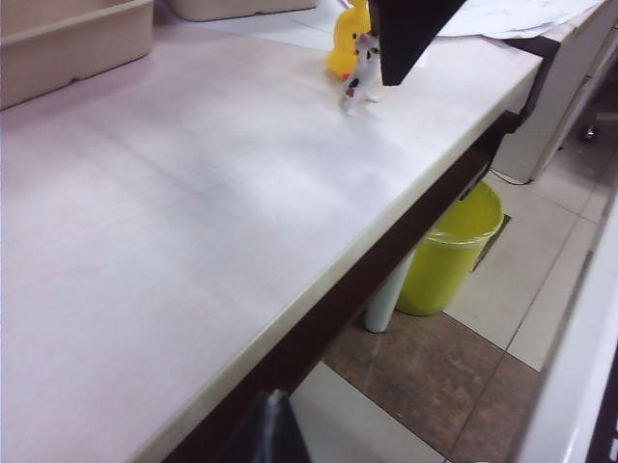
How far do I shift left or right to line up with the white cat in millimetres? 40 mm to the right
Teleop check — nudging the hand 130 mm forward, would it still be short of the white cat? yes
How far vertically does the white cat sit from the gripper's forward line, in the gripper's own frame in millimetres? 25 mm up
